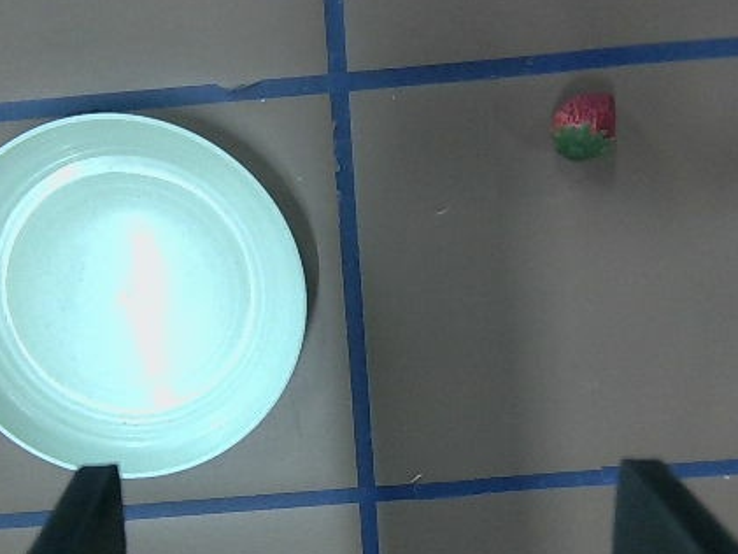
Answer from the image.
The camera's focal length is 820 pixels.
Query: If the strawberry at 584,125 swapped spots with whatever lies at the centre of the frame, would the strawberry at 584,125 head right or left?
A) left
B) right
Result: A) left
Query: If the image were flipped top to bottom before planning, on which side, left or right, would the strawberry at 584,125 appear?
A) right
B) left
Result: A) right
